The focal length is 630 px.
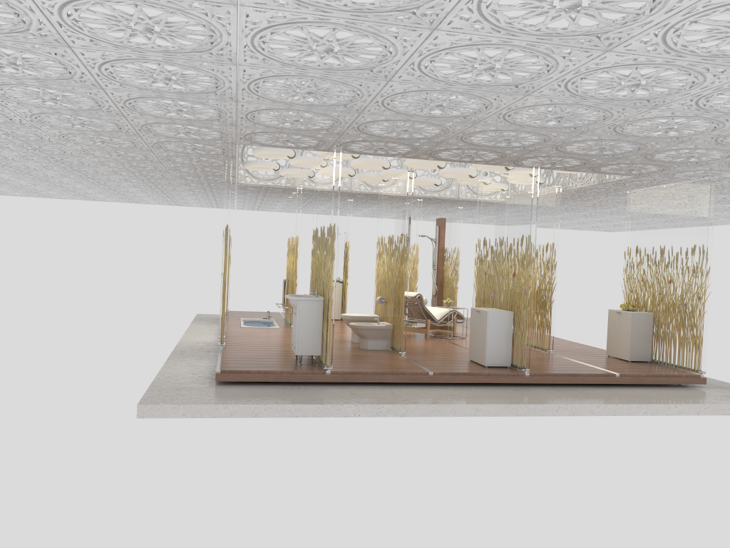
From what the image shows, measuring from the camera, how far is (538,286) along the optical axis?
33.5 ft

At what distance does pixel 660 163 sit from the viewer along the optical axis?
849 cm

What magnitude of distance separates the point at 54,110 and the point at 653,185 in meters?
9.05

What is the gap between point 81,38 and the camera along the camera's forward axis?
4.57 meters

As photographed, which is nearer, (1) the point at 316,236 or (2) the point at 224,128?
(2) the point at 224,128

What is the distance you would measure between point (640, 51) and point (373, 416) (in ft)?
13.4

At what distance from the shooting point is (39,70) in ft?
17.9

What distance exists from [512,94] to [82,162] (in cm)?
829

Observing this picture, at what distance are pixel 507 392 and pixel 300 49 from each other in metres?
4.65

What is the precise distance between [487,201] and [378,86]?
419 cm

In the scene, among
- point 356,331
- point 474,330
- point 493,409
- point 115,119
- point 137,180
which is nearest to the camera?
point 493,409

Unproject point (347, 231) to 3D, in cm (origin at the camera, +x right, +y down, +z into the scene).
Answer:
(-37, -90, 1349)

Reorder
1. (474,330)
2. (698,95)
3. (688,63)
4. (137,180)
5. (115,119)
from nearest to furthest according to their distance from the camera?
1. (688,63)
2. (698,95)
3. (115,119)
4. (474,330)
5. (137,180)

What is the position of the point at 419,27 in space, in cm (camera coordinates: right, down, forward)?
(35, -157, 403)

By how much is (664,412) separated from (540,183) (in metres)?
6.30

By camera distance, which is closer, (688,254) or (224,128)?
(224,128)

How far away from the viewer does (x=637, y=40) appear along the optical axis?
4093 millimetres

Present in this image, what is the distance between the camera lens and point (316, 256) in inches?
336

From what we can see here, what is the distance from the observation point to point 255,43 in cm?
448

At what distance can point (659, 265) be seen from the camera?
9.23 m

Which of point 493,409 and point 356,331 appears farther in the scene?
point 356,331

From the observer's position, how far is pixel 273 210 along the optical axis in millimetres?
19941

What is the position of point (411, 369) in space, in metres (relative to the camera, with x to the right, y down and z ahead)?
(0.57, 1.17, 7.75)
